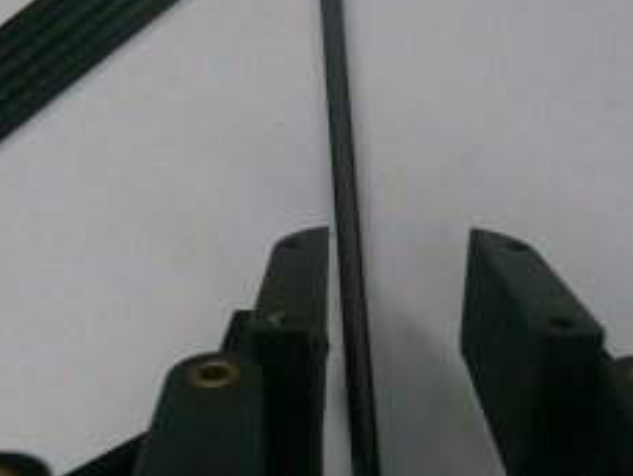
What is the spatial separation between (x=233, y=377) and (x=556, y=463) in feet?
0.133

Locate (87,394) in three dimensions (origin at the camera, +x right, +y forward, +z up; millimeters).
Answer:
(-47, 125, -32)

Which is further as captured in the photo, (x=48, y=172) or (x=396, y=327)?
(x=48, y=172)

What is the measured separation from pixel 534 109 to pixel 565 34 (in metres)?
0.027

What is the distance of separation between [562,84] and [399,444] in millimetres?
96

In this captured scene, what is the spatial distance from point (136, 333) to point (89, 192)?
0.039m

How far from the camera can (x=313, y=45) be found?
0.526 ft

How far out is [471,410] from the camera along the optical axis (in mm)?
116

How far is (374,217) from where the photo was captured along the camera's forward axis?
0.137 m

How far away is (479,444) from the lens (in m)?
0.113

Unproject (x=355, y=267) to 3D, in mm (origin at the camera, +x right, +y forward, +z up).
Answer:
(9, 130, -6)

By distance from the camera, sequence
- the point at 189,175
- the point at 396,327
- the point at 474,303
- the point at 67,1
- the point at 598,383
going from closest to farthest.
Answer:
the point at 598,383
the point at 474,303
the point at 396,327
the point at 189,175
the point at 67,1

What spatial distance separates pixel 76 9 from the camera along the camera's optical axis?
16.9cm

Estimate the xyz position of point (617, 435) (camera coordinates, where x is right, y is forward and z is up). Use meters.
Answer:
(0.031, 0.060, -0.020)

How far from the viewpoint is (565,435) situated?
7.1 centimetres

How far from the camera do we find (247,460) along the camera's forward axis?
0.056 meters

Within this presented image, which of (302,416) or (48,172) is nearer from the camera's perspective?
(302,416)

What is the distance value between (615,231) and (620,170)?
0.63 inches

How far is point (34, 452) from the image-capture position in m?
0.121

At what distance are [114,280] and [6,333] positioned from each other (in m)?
0.025

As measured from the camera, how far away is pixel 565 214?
0.132m

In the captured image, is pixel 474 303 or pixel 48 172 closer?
pixel 474 303

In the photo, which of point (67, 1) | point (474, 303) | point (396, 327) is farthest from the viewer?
point (67, 1)
